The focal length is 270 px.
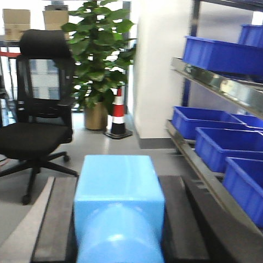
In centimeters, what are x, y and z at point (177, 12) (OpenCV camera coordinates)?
(34.6, -90.9, 208.1)

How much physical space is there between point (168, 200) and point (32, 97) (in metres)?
2.06

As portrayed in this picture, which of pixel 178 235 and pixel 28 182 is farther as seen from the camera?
pixel 28 182

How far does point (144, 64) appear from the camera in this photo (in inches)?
88.19

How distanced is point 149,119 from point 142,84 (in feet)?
1.07

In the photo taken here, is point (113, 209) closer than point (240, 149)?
Yes

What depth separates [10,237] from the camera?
82 mm

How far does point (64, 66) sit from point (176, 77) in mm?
925

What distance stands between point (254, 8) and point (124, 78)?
3.985ft

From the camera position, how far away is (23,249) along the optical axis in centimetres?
7.6

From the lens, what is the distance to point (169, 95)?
2.35m

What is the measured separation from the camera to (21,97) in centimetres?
197.7

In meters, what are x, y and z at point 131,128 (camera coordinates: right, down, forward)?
(-0.005, -0.031, 2.908)

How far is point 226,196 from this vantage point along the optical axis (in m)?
1.38

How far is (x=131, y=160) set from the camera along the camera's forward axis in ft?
0.37

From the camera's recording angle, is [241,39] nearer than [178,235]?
No

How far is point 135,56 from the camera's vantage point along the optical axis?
2.63 m
